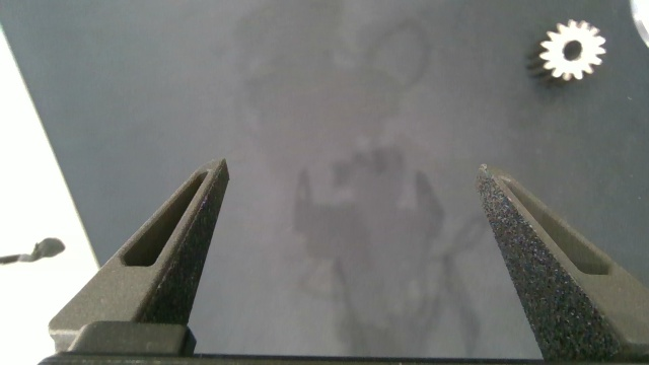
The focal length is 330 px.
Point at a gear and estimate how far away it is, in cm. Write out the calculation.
Position in the image: (573, 50)
Endpoints: (554, 32), (592, 70)
Size in pixels = √((592 − 554)² + (70 − 32)²) = 54 px
Actual size ≈ 4.0 cm
Depth = focal length × actual size / size in pixels = 330 × 4.0 / 54 = 24.4 cm
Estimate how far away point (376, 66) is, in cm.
28.3
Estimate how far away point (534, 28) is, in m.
0.264
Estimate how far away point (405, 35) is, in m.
0.277
